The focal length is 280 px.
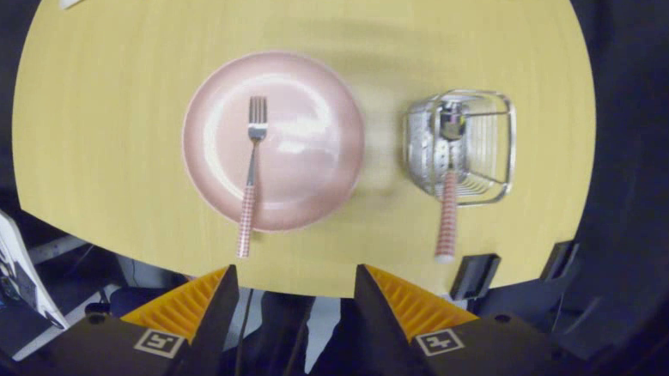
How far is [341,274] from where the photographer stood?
32.6cm

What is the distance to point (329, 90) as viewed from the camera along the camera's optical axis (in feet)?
0.867

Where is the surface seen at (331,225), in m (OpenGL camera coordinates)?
(-0.003, -0.048, -0.310)

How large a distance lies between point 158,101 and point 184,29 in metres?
0.111

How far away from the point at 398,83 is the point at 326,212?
0.568 ft

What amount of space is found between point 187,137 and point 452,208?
0.263 m

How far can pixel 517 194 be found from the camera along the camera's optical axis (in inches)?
11.98

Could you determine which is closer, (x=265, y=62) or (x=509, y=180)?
(x=509, y=180)

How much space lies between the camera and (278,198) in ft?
0.978

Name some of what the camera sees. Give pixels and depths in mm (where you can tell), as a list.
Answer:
- fork (252, 178): 281 mm
- desk (109, 96): 265 mm
- pink plate (314, 140): 283 mm
- wire cutlery holder (459, 143)
- spoon (448, 200): 191 mm

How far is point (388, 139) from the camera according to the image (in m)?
0.287

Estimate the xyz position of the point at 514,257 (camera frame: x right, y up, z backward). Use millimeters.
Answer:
(265, -125, -328)

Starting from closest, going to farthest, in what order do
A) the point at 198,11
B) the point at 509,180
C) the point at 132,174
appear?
the point at 509,180 → the point at 198,11 → the point at 132,174

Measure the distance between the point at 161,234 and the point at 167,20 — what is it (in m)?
0.332

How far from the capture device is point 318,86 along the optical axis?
26.5 centimetres

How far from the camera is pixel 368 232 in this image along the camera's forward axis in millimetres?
312

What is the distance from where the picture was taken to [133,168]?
0.955 ft

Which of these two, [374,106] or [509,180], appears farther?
[374,106]
